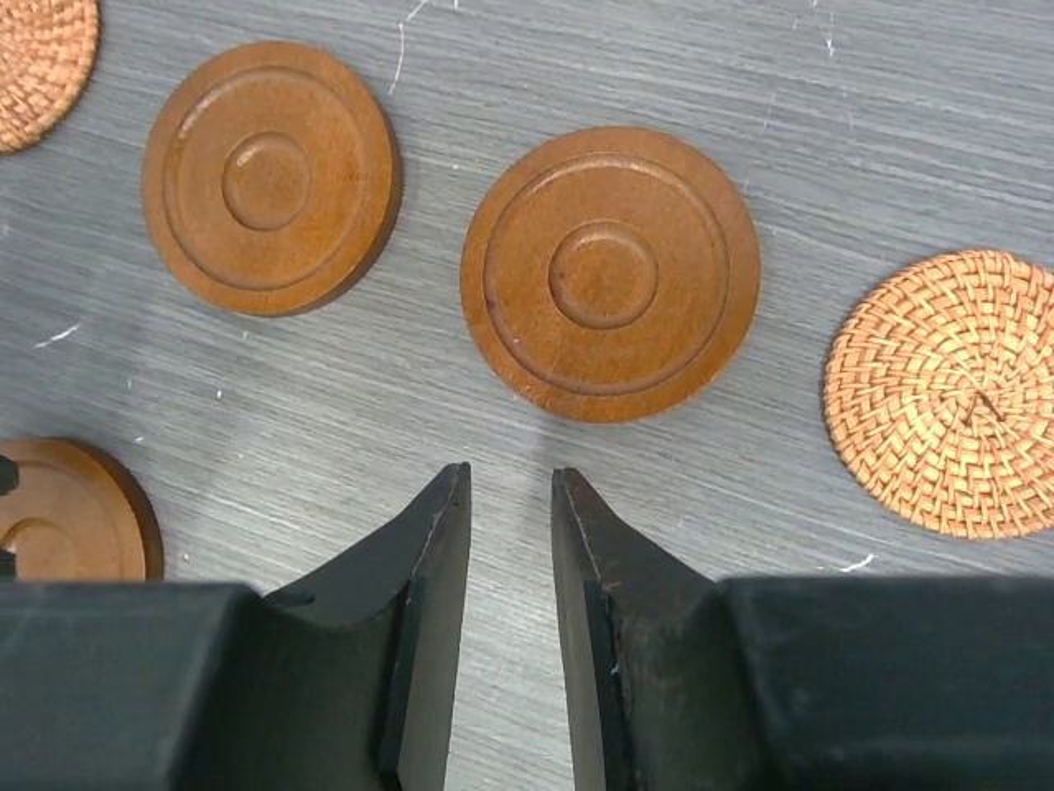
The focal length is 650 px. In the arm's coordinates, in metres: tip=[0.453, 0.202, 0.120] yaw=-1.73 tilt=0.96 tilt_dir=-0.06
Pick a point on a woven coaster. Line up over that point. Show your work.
Woven coaster: at (50, 37)
Going straight down, the gripper lands at: (550, 470)
Gap right in the picture ≈ -0.215 m
Gap up in the picture ≈ 0.187 m
Picture right, in the arm's axes = (cos(yaw), sin(yaw)) = (cos(-1.73), sin(-1.73)) = (-0.159, -0.987)
Picture up, in the arm's axes = (-sin(yaw), cos(yaw)) = (0.987, -0.159)
Move = gap right × picture right + gap up × picture up = -0.215 × (-0.159, -0.987) + 0.187 × (0.987, -0.159) = (0.219, 0.182) m
New position = tip + move = (0.453, 0.202) + (0.219, 0.182) = (0.672, 0.384) m
Length of the move = √(0.219² + 0.182²) = 0.285 m
Lined up to begin with (within 0.02 m)? 0.285 ≥ 0.02, so no
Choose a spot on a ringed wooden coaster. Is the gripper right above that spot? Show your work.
Ringed wooden coaster: at (613, 259)
Going straight down, the gripper lands at: (550, 470)
Gap right in the picture ≈ 0.025 m
Gap up in the picture ≈ 0.078 m
Picture right, in the arm's axes = (cos(yaw), sin(yaw)) = (cos(-1.73), sin(-1.73)) = (-0.159, -0.987)
Picture up, in the arm's axes = (-sin(yaw), cos(yaw)) = (0.987, -0.159)
Move = gap right × picture right + gap up × picture up = 0.025 × (-0.159, -0.987) + 0.078 × (0.987, -0.159) = (0.073, -0.037) m
New position = tip + move = (0.453, 0.202) + (0.073, -0.037) = (0.526, 0.165) m
Length of the move = √(0.073² + (-0.037)²) = 0.082 m
Lined up (within 0.02 m)? 0.082 ≥ 0.02, so no
